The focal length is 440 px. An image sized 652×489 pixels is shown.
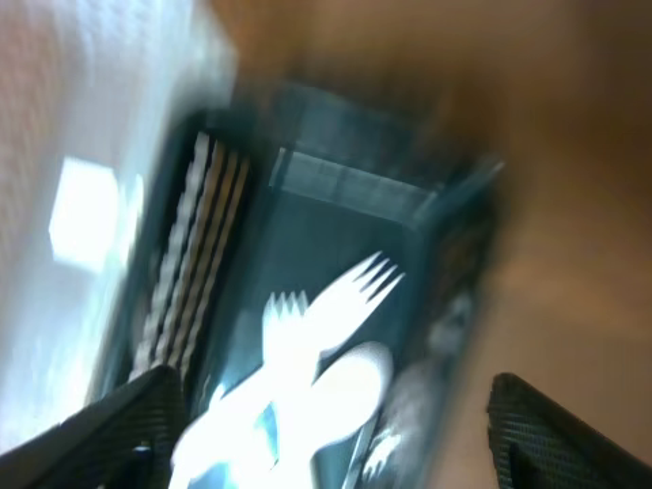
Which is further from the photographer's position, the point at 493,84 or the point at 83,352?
the point at 83,352

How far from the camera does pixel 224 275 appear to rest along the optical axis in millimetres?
246

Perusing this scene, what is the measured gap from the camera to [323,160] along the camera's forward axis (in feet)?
0.789

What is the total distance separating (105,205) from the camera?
259 mm

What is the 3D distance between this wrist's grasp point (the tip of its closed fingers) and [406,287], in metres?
0.149

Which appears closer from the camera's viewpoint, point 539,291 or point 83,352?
point 539,291

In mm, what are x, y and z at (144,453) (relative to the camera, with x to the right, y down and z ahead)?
(-34, 39, 82)

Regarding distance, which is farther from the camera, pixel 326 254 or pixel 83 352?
pixel 83 352

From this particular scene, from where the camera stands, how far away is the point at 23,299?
266mm

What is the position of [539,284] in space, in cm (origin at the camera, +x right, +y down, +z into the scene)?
(11.3, 2.1, 22.9)

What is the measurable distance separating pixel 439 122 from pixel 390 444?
0.177 meters

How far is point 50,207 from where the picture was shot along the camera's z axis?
10.37 inches

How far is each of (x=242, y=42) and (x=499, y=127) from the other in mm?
149

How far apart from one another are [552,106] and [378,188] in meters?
0.100

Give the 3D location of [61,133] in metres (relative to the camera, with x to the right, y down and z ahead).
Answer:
(-0.157, -0.066, 0.262)

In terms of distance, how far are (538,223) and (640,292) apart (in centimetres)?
6.2

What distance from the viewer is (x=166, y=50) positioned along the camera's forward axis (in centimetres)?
25.2

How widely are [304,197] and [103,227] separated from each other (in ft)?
0.396

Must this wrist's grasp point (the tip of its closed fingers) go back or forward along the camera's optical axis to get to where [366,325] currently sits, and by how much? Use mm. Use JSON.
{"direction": "forward", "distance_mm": 145}

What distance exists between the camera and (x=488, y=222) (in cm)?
23.2

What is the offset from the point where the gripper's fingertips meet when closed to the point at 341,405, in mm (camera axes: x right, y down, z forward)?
(7, 54, 148)

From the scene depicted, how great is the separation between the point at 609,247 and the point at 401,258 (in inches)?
4.22

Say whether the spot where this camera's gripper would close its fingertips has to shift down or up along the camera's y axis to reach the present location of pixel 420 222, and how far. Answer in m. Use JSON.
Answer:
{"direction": "up", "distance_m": 0.046}

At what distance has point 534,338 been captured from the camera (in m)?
0.230

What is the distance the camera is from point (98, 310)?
0.853ft
